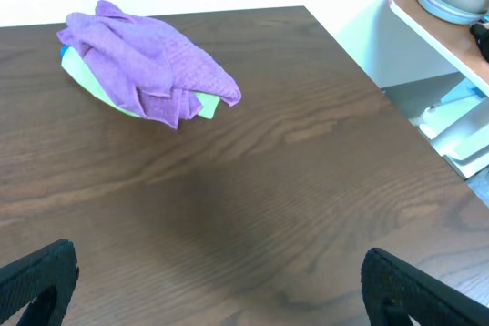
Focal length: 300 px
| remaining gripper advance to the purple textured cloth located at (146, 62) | 314 millimetres. |
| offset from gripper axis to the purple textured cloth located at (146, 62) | Left by 92 millimetres / up by 30 millimetres. |
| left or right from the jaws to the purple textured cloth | Left. |
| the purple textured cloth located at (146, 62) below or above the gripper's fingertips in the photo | Above. |
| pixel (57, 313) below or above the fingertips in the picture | Below. |
